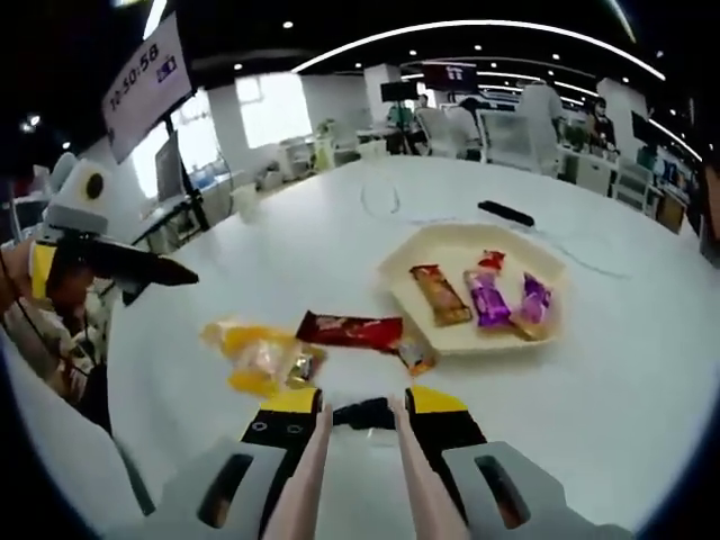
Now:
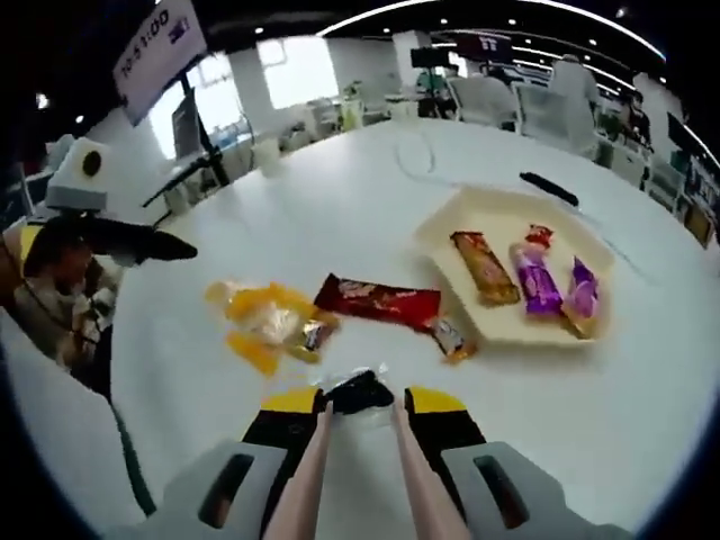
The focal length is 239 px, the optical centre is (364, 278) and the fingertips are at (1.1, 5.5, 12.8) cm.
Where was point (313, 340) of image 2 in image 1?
[307, 370]
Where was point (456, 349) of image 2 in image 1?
[416, 364]
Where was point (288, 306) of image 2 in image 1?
[274, 341]
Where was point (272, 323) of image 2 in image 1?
[263, 357]
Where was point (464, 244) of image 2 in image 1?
[421, 276]
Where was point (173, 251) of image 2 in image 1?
[175, 278]
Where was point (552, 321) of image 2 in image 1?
[503, 330]
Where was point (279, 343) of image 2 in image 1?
[271, 374]
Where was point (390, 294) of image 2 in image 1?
[359, 324]
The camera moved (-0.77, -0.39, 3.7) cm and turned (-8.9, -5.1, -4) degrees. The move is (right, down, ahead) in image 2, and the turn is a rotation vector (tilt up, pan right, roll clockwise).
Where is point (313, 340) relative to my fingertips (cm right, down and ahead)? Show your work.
In image 1: (307, 370)
Lens distortion: too large to triangulate
Estimated depth ≈ 16.8 cm
Right of the camera ≈ -3.7 cm
Down from the camera ≈ 4.5 cm
Offset = (right, down, depth) − fingertips = (-3.7, 4.5, 16.8) − (1.1, 5.5, 12.8) = (-4.8, -1.0, 4.0) cm
Between the fingers? no
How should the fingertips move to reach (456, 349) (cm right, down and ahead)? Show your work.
In image 1: (416, 364)
Lens distortion: too large to triangulate
Estimated depth ≈ 14.6 cm
Right of the camera ≈ 6.1 cm
Down from the camera ≈ 4.7 cm
Offset = (right, down, depth) − fingertips = (6.1, 4.7, 14.6) − (1.1, 5.5, 12.8) = (5.0, -0.8, 1.8) cm
Between the fingers? no
